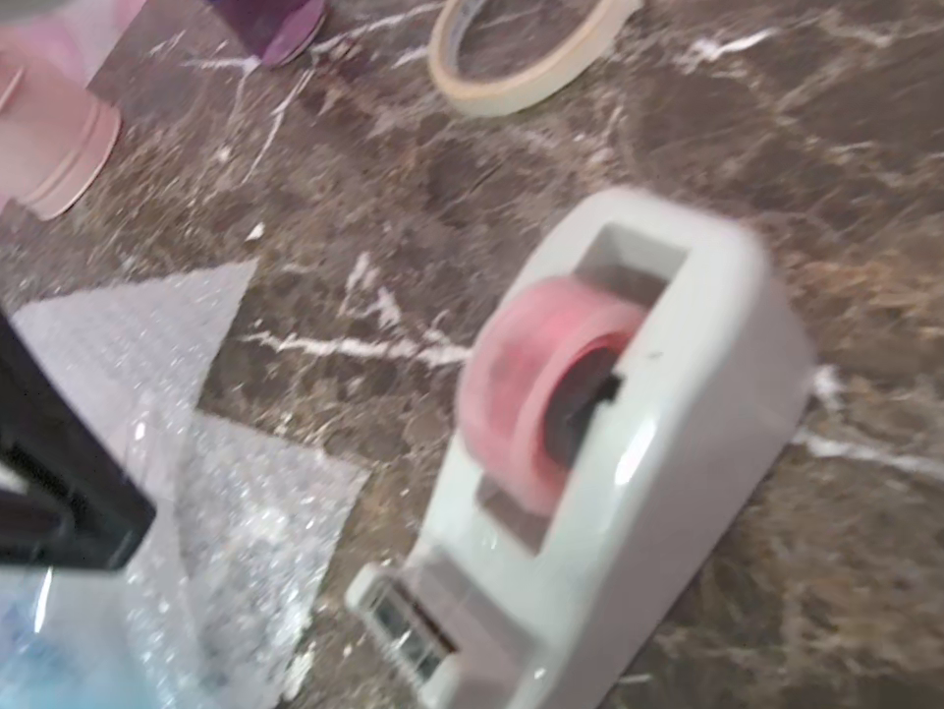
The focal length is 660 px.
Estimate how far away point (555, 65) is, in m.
0.242
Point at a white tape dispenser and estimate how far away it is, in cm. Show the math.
Position in the image: (637, 377)
Endpoints: (419, 696), (742, 227)
Apparent span = sqrt((742 - 419)**2 + (696 - 227)**2) = 569 px
Physical span ~ 10.8 cm
Distance from the camera = focal length * physical span / apparent span = 660 * 10.8 / 569 = 12.5 cm
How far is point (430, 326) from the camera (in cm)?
23.4
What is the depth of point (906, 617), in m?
0.132
